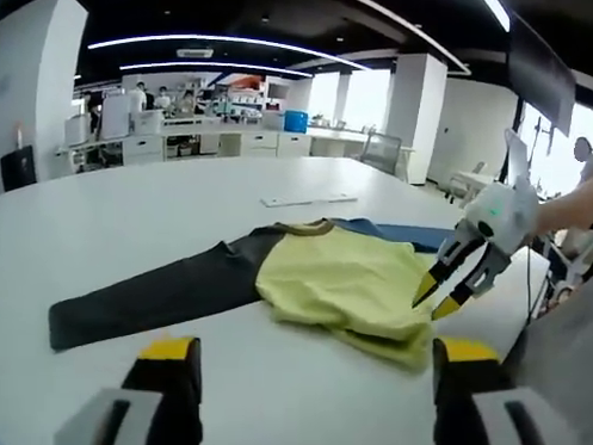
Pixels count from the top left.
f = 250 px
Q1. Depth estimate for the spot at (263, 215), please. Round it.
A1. Roughly 22 inches from the viewpoint.

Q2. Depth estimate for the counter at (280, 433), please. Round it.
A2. Roughly 6 inches from the viewpoint.

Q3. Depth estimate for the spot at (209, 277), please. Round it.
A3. Roughly 14 inches from the viewpoint.

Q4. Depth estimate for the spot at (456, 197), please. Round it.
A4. Roughly 114 inches from the viewpoint.

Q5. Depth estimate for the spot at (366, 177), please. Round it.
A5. Roughly 41 inches from the viewpoint.

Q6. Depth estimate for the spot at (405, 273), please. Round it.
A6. Roughly 15 inches from the viewpoint.

